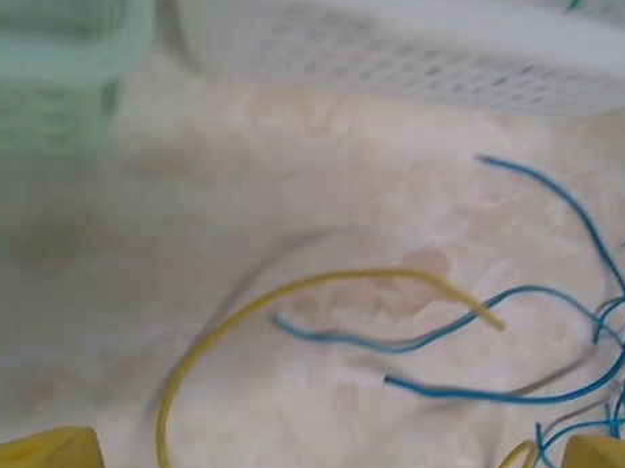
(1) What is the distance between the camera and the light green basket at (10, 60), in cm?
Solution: Around 11.0 cm
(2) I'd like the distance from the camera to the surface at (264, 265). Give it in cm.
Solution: Around 20.5 cm
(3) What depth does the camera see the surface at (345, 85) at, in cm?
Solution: Around 21.4 cm
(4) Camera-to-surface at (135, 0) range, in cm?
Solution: Around 12.3 cm
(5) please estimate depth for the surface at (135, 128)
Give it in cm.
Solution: Around 20.2 cm
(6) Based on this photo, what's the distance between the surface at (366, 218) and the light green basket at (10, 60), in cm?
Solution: Around 14.6 cm
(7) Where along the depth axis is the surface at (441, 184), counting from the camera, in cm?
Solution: Around 24.6 cm
